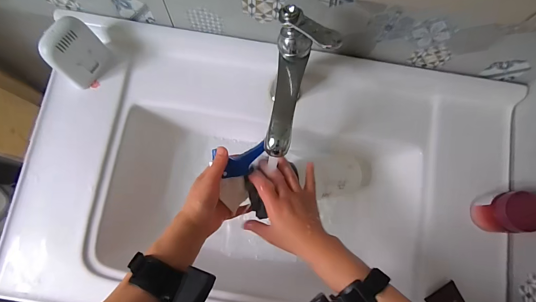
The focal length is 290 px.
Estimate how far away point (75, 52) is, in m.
0.441
